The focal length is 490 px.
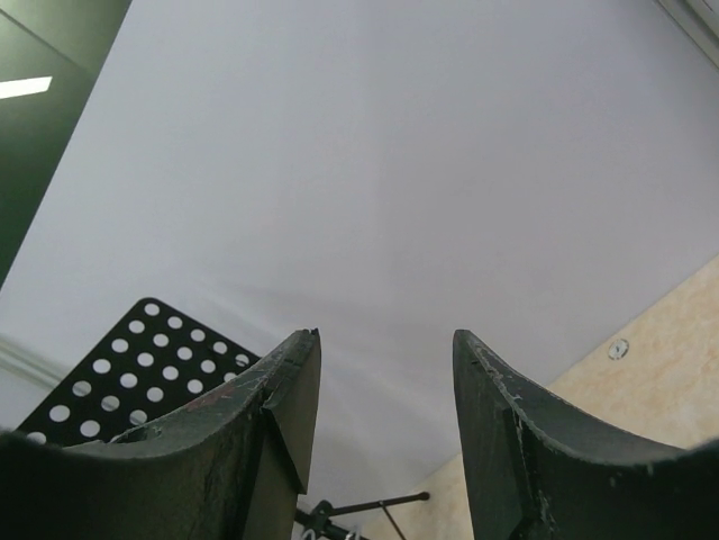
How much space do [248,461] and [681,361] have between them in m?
0.792

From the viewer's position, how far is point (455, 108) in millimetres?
705

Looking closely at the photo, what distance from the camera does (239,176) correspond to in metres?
0.804

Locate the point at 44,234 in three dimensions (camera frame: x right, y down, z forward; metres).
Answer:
(-0.565, -0.064, 0.911)

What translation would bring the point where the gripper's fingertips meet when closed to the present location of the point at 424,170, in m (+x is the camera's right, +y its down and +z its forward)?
(0.094, -0.177, 0.606)

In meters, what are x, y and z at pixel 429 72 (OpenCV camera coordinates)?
(0.101, -0.281, 0.687)

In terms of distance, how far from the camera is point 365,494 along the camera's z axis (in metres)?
1.129

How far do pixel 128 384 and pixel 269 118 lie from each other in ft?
1.459

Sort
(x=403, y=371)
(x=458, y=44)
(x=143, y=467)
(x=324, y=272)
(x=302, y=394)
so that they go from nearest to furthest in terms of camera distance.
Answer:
1. (x=143, y=467)
2. (x=302, y=394)
3. (x=458, y=44)
4. (x=324, y=272)
5. (x=403, y=371)

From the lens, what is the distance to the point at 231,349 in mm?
854

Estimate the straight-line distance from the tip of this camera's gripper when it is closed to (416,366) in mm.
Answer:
809

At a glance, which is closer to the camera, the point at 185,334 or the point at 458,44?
the point at 458,44

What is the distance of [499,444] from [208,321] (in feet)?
3.042

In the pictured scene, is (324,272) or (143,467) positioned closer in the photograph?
(143,467)

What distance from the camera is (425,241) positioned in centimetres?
81.1

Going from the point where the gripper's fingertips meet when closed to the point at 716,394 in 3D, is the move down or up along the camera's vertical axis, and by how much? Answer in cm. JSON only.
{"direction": "down", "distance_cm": 14.4}

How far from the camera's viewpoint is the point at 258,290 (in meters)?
0.905

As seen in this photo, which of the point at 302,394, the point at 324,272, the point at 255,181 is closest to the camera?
the point at 302,394

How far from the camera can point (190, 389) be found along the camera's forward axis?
77.5cm

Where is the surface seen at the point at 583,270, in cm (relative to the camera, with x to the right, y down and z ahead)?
(37.8, 0.1, 79.2)

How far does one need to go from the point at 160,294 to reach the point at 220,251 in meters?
0.164

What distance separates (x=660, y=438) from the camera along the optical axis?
64.3 centimetres

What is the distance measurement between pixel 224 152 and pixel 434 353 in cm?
51.2

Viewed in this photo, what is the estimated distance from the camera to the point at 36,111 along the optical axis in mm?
2443

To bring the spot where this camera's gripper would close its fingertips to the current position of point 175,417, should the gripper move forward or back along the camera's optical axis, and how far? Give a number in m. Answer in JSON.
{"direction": "back", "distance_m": 0.063}

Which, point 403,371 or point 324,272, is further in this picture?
point 403,371

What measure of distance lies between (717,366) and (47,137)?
2927mm
